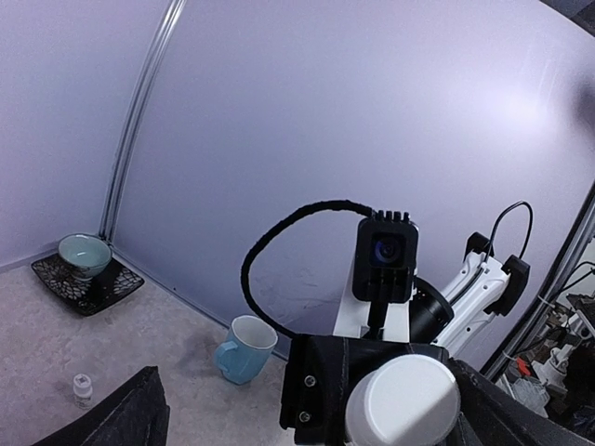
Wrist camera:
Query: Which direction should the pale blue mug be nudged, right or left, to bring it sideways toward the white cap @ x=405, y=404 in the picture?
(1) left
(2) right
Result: 2
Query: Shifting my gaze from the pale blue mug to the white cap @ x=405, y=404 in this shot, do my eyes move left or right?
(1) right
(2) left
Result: 1
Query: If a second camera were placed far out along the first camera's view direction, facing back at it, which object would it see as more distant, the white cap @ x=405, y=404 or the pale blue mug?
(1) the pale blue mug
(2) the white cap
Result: 2
